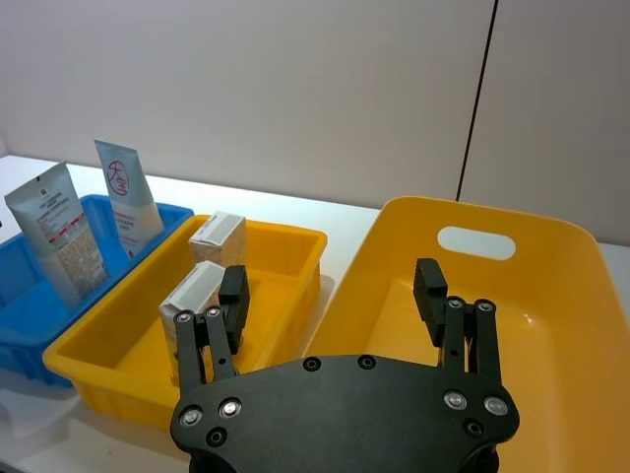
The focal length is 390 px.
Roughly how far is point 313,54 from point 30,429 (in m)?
0.533

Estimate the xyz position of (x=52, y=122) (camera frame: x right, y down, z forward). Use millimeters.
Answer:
(-519, -221, 752)

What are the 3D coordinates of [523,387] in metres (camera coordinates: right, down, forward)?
(0.196, 0.145, 0.364)

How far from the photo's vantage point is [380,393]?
0.109 metres

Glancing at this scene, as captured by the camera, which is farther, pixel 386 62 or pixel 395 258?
pixel 386 62

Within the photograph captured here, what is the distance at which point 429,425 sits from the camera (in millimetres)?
101

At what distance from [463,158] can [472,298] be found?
215 millimetres

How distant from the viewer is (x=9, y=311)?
0.438m

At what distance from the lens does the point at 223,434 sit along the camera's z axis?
10.5cm

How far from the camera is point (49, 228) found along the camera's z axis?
341mm

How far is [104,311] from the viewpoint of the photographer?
1.163ft

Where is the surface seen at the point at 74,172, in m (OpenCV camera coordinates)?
(-0.477, -0.123, 0.755)

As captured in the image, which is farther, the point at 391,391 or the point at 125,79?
the point at 125,79

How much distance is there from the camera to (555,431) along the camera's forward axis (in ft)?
1.063

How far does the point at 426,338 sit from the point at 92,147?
717 mm

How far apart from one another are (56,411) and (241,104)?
0.472m

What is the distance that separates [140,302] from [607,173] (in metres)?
0.592

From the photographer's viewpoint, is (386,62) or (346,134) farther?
(346,134)

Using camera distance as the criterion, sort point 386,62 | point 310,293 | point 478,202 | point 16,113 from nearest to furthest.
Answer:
point 310,293
point 386,62
point 478,202
point 16,113

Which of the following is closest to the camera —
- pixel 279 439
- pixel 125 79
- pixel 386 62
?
pixel 279 439

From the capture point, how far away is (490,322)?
0.485ft

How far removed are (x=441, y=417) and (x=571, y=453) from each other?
11.16 inches

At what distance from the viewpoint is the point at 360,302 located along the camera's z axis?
1.252ft
